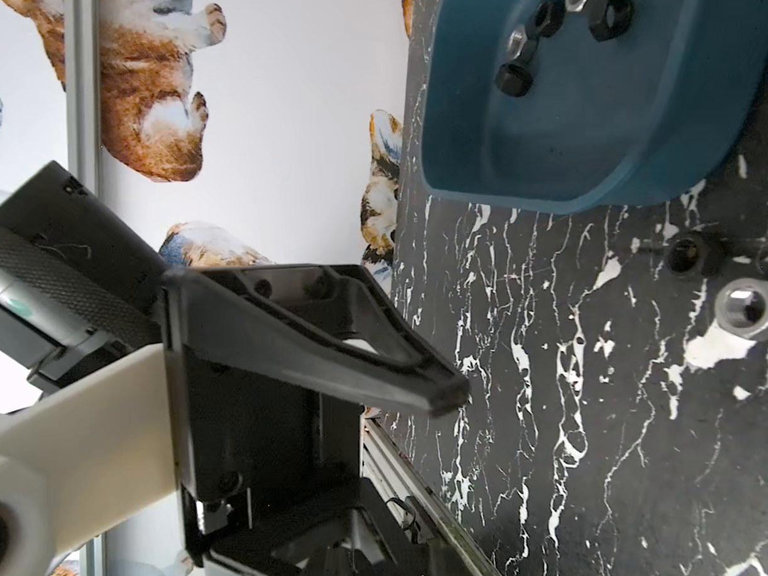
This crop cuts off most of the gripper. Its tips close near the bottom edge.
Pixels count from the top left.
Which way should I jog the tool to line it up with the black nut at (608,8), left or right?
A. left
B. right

B. right

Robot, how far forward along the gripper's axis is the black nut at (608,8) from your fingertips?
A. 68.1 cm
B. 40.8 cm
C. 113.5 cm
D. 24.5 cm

D. 24.5 cm

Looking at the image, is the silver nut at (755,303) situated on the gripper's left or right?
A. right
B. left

A. right

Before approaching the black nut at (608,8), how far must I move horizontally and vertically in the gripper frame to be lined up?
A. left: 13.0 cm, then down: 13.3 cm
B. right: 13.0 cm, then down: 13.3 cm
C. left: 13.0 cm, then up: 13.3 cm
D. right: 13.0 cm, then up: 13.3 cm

D. right: 13.0 cm, then up: 13.3 cm

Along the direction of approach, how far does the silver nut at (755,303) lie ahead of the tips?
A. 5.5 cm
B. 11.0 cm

B. 11.0 cm

